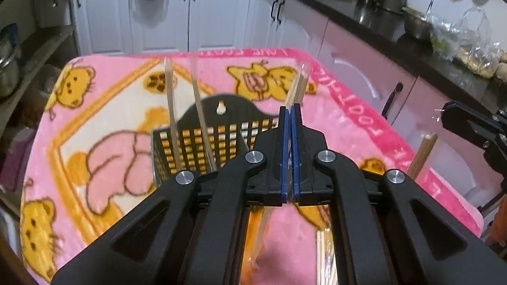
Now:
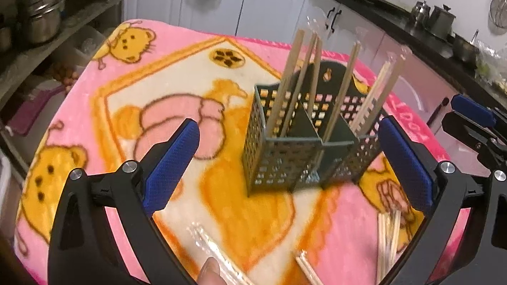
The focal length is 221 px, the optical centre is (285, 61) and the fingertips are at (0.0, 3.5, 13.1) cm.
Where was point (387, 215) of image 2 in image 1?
[327, 231]
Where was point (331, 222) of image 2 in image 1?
[263, 244]
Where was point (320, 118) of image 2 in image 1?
[232, 145]
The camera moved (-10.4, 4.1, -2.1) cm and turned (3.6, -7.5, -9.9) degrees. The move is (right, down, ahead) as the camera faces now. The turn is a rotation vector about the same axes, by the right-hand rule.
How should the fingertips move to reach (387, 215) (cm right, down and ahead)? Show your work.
Same point in image 1: (327, 231)
Lens distortion: too large to triangulate
Estimated depth ≈ 24.2 cm
Right of the camera ≈ 15.0 cm
Down from the camera ≈ 22.8 cm
From the fingertips = (right, down, depth) − fingertips = (15.0, 22.8, 24.2) − (0.0, 3.5, 13.1) = (15.0, 19.3, 11.1) cm
Would closing now pinch that exact spot? no
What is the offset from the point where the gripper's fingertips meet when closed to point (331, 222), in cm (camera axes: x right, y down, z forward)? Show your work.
Same point in image 1: (263, 244)
Lens distortion: too large to triangulate
Estimated depth ≈ 22.5 cm
Right of the camera ≈ 5.9 cm
Down from the camera ≈ 20.7 cm
From the fingertips = (right, down, depth) − fingertips = (5.9, 20.7, 22.5) − (0.0, 3.5, 13.1) = (5.9, 17.2, 9.4) cm
Would closing now pinch that exact spot? no
